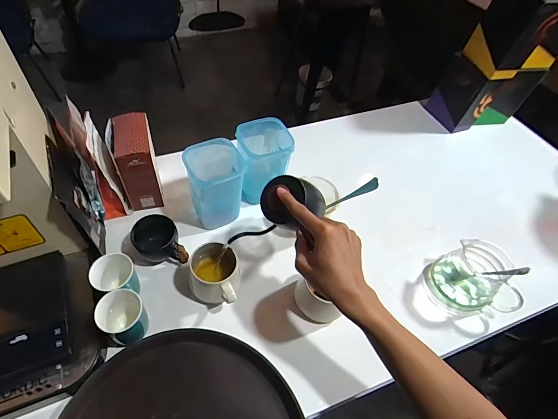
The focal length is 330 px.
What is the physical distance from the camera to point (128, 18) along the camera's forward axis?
1.945 metres

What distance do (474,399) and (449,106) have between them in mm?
759

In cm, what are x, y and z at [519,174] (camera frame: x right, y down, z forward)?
(59.6, -8.7, 90.0)

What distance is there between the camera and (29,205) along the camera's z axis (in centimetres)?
43.5

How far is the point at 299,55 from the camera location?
2.299 m

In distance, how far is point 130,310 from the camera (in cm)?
52.0

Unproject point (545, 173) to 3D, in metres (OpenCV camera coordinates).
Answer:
(0.600, -0.081, 0.825)

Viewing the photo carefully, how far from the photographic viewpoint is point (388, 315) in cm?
40.4

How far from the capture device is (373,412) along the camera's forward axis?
3.931 ft

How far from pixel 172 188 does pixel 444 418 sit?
603 mm

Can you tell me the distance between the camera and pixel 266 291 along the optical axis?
1.923ft

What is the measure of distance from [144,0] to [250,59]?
755mm

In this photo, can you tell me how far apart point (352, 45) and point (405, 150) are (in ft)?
3.417

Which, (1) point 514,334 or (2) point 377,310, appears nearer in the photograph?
(2) point 377,310

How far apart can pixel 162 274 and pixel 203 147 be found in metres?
0.247

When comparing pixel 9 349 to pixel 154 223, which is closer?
pixel 9 349

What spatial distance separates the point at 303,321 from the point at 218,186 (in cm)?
27.4

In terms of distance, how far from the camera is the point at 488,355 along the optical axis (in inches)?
51.55

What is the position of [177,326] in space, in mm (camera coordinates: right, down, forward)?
(-169, 193, 528)

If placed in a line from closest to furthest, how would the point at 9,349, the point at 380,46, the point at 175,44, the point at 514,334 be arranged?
1. the point at 9,349
2. the point at 514,334
3. the point at 380,46
4. the point at 175,44

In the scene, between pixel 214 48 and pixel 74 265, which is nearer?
pixel 74 265

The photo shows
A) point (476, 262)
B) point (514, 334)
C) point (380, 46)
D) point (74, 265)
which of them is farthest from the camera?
point (380, 46)

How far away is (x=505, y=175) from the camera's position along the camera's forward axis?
0.939m
